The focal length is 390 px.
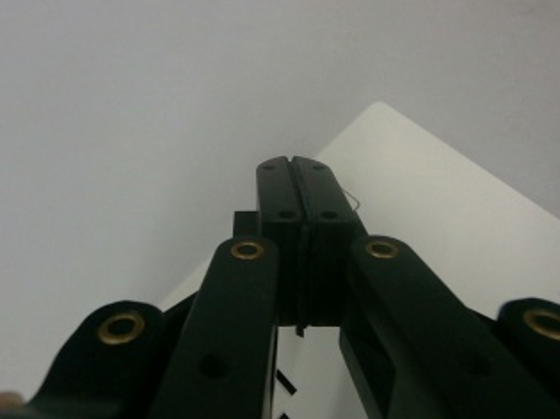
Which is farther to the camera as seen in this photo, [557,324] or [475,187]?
[475,187]

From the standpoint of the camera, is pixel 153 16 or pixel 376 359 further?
pixel 153 16

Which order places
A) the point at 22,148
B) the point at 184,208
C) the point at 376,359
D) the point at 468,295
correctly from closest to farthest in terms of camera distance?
the point at 376,359 < the point at 468,295 < the point at 184,208 < the point at 22,148

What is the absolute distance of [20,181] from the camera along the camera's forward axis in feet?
0.578

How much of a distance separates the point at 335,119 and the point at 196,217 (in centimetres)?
7.1

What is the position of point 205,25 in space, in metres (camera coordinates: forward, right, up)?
(0.193, -0.038, 0.093)

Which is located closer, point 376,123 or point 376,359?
point 376,359

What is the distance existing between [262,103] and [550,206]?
0.117 metres

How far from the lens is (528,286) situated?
107 millimetres

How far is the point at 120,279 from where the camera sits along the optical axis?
0.498ft

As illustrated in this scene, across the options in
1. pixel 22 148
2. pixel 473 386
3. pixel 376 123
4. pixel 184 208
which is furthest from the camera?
pixel 22 148

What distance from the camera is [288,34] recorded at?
183mm

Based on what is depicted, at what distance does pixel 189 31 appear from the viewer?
19.4cm

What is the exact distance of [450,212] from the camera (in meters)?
0.117

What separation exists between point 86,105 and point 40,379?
125 mm

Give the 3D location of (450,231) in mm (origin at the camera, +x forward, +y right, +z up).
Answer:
(115, 50, -6)

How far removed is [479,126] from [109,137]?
0.523 ft

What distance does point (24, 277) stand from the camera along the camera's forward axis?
0.158 meters

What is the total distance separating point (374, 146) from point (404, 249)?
0.184ft

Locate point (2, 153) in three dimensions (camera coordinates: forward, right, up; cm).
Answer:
(18.4, -13.8, 2.8)

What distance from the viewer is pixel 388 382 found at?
66mm

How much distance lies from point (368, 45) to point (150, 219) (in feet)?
0.404

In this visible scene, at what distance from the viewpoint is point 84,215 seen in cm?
16.5
